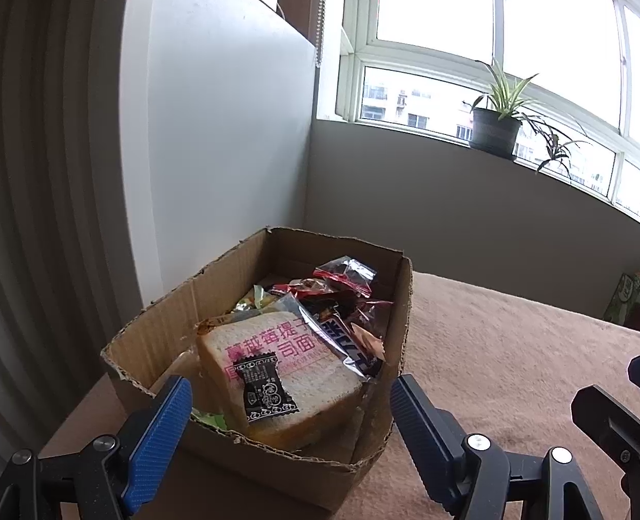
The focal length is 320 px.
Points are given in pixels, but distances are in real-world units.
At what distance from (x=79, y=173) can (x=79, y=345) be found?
0.703 feet

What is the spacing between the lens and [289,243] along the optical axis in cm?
34.8

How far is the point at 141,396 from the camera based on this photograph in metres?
0.127

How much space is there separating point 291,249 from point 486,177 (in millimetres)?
616

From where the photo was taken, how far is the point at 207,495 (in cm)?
12.9

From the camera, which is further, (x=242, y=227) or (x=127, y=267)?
(x=242, y=227)

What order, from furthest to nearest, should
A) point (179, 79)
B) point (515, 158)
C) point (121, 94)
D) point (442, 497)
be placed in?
point (515, 158) → point (179, 79) → point (121, 94) → point (442, 497)

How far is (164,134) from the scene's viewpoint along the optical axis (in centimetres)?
24.1

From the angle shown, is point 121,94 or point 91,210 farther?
point 91,210

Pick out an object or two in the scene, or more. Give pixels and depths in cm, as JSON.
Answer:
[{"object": "cardboard box", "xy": [297, 472], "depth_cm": 11.1}, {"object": "bread pack", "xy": [282, 369], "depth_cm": 17.9}]

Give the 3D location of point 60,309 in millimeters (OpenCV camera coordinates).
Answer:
(-283, 47, 258)

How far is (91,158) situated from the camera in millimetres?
194

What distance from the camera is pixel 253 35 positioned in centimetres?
35.4

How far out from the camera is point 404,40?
1188 millimetres

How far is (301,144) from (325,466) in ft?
2.247

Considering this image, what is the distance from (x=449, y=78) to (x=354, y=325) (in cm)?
145.5

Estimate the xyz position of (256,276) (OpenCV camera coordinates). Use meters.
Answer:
(-0.068, 0.017, 0.332)

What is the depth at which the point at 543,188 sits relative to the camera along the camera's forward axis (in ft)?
2.215
